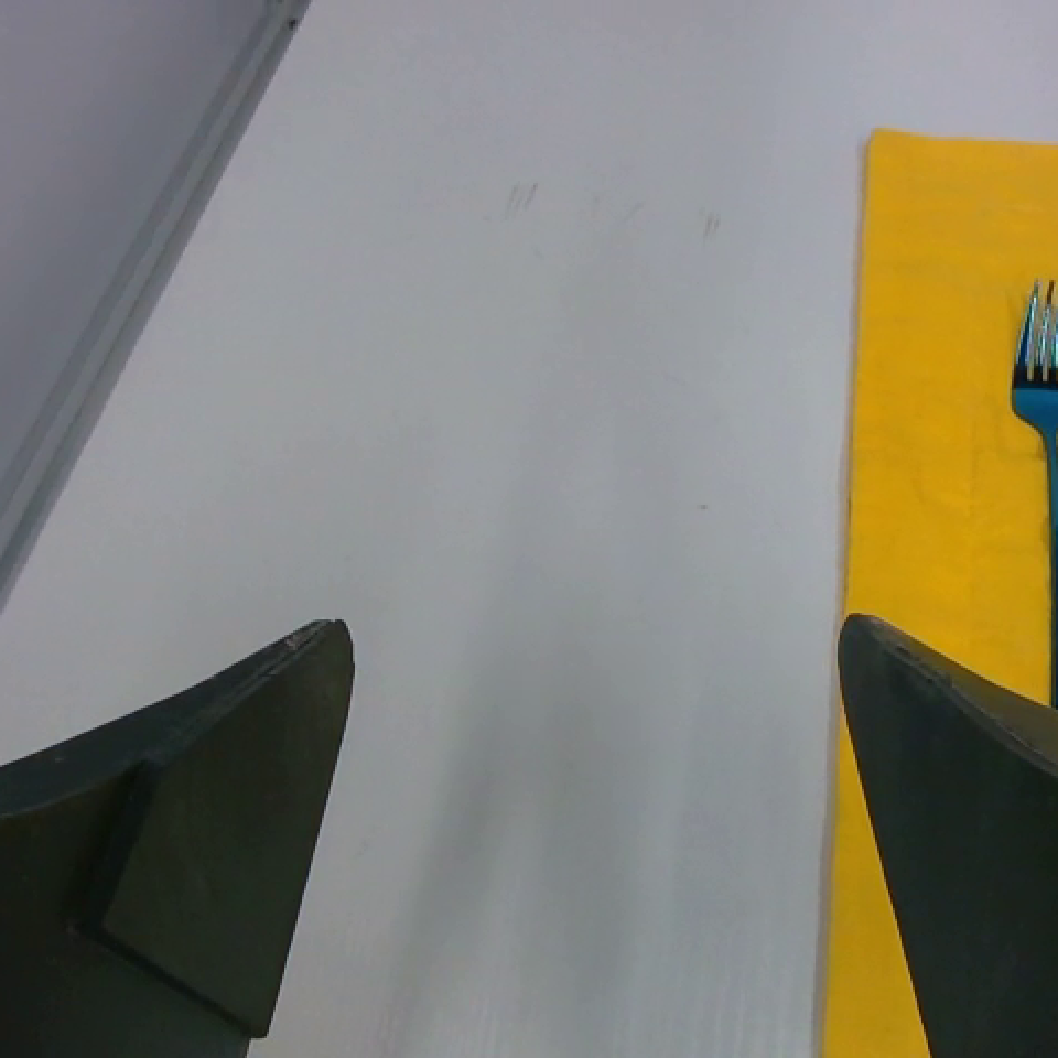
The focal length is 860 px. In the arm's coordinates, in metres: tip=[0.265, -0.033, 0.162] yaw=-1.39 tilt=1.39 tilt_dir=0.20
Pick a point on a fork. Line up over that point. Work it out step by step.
Fork: pixel (1048, 351)
Where the gripper would land: (637, 816)
Error right in the picture ≈ 0.166 m
Error up in the picture ≈ 0.173 m
Picture right, in the arm's axes = (cos(yaw), sin(yaw)) = (cos(-1.39), sin(-1.39)) = (0.180, -0.984)
Picture up, in the arm's axes = (-sin(yaw), cos(yaw)) = (0.984, 0.180)
Move = error right · picture right + error up · picture up = 0.166 · (0.180, -0.984) + 0.173 · (0.984, 0.180) = (0.200, -0.132) m
Goal = tip + move = (0.265, -0.033) + (0.200, -0.132) = (0.465, -0.165) m
Length of the move = √(0.200² + (-0.132)²) = 0.240 m
Lined up already (within 0.02 m)? 0.240 ≥ 0.02, so no
